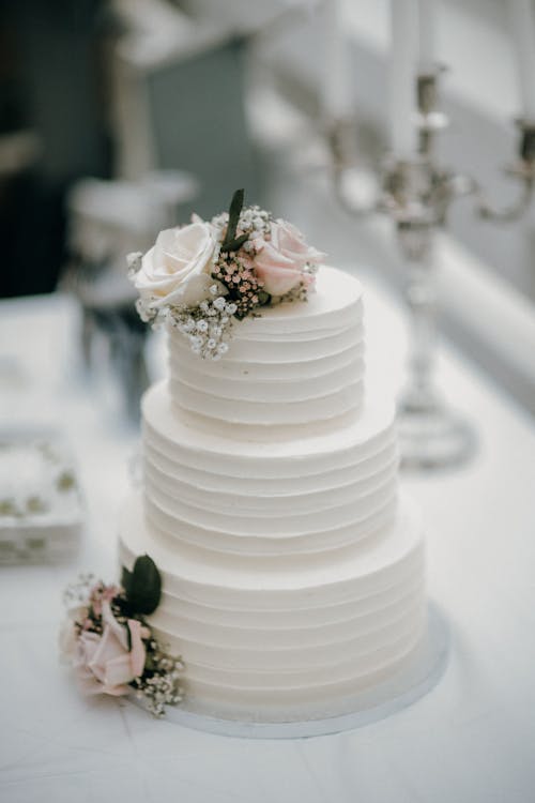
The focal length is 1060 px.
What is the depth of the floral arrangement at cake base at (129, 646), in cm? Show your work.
Edges: (149, 556), (149, 712)
Real span ≈ 29.7 cm
Span in the image = 712 - 556 = 156 px
Distance = focal length × real span / span in the image = 1060 × 29.7 / 156 = 201.8 cm
